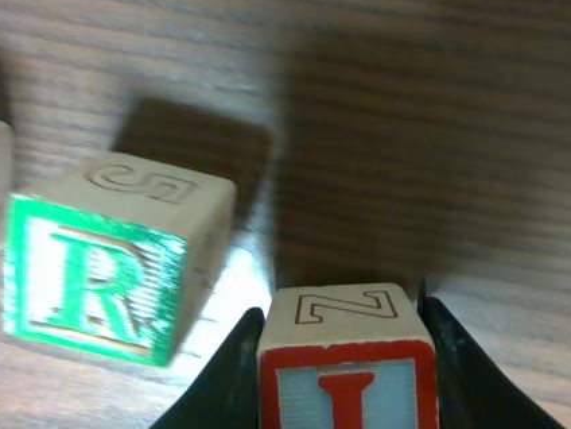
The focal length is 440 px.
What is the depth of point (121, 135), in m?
0.10
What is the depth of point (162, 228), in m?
0.07
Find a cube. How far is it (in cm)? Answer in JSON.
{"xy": [120, 224], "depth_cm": 7.1}
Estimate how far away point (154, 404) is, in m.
0.12
